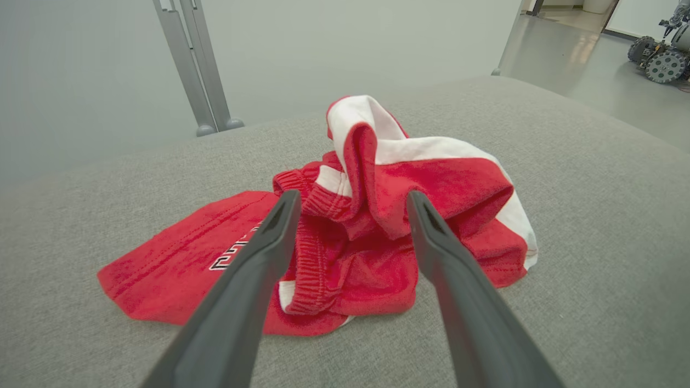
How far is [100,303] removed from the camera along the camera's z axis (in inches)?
6.82

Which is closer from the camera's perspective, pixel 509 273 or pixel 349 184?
pixel 349 184

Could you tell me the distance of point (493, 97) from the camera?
45.0 cm

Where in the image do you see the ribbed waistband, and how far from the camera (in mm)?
(310, 270), 154 mm

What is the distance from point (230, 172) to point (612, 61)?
3.184 m

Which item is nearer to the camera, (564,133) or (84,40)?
(564,133)

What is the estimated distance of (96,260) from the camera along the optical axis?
19.6cm

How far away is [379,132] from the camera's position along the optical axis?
162mm

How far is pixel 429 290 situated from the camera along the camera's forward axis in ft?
0.618

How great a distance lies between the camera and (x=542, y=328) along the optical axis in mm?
177

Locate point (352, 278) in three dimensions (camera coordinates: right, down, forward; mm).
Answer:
(4, 51, 164)

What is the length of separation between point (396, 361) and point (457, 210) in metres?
0.096

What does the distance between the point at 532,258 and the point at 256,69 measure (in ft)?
1.984

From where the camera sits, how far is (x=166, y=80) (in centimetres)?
51.1

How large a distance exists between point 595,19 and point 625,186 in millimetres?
4572

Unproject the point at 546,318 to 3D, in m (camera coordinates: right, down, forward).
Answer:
(0.137, 0.085, 0.182)

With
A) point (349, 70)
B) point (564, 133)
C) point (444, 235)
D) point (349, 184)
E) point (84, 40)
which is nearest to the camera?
point (444, 235)

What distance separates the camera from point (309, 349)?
0.527 ft
